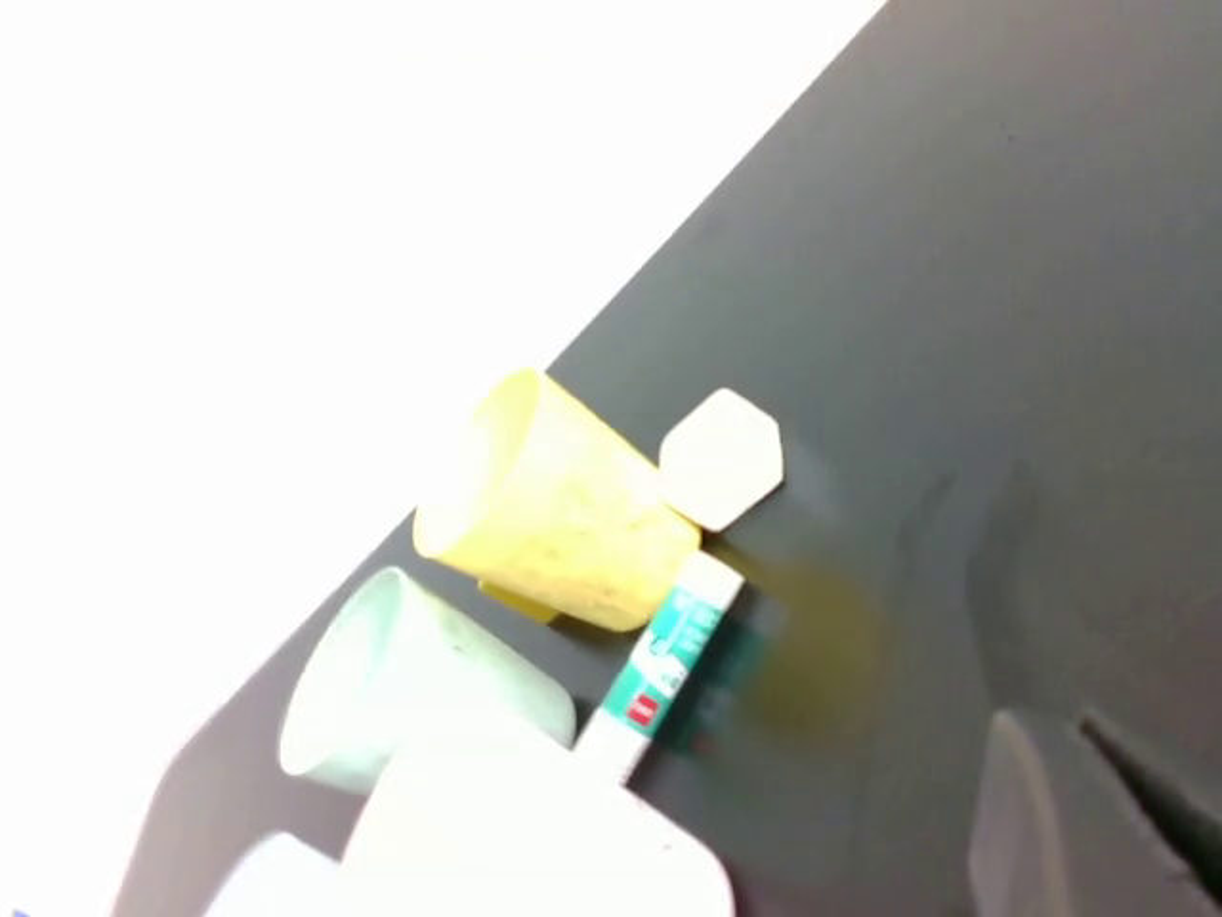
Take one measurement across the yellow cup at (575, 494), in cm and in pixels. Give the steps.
Actual size ≈ 6.5 cm
Edges: (511, 591), (616, 434)
Size in the image = √((616 - 511)² + (591 - 434)²) = 189 px
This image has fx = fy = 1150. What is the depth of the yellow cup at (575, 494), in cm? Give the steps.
Depth = focal length · actual size / size in the image = 1150 · 6.5 / 189 = 39.6 cm
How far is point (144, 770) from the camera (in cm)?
88.4
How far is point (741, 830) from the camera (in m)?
0.319
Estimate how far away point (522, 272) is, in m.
0.623
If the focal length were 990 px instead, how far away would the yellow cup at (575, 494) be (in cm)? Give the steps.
Depth = focal length · actual size / size in the image = 990 · 6.5 / 189 = 34.0 cm
